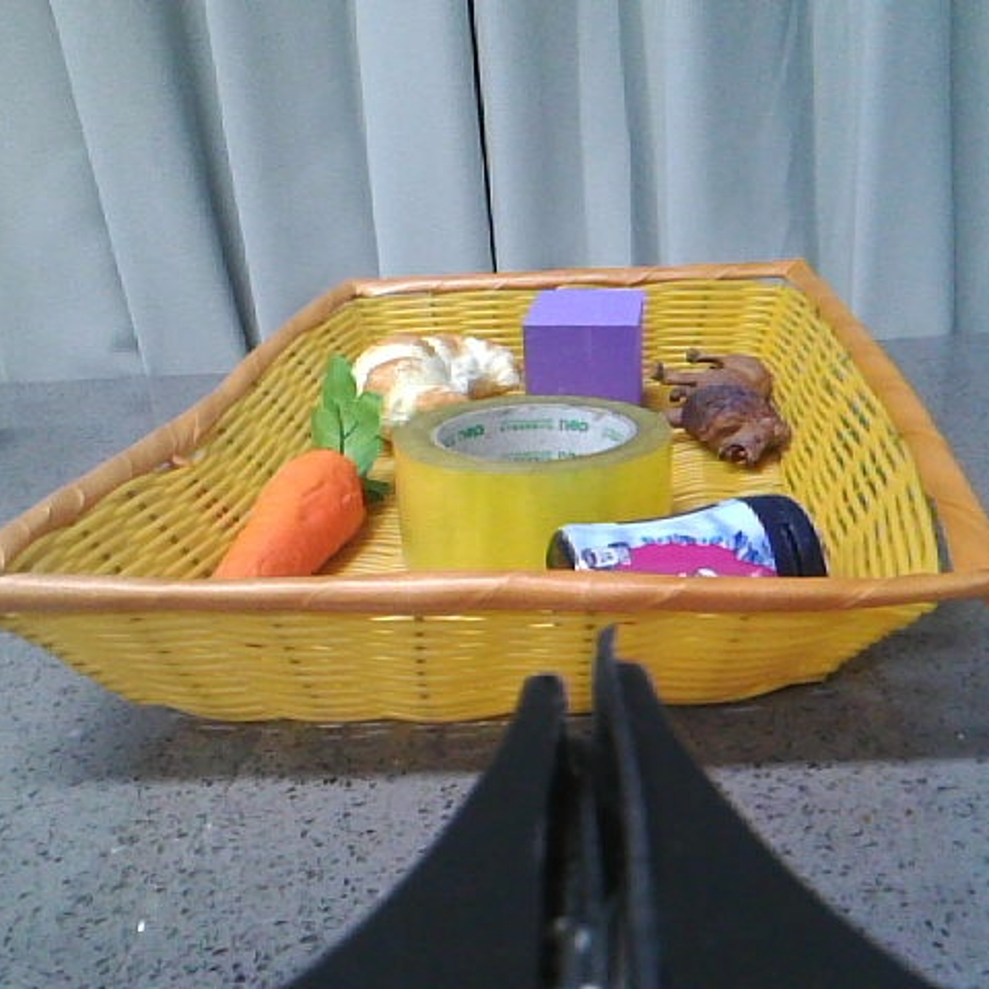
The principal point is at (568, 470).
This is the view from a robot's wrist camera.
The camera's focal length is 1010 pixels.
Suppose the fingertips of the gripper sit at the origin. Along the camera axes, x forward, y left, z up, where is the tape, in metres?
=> [0.236, 0.028, 0.031]
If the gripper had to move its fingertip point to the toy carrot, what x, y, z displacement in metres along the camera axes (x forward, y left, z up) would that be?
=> [0.277, 0.104, 0.017]
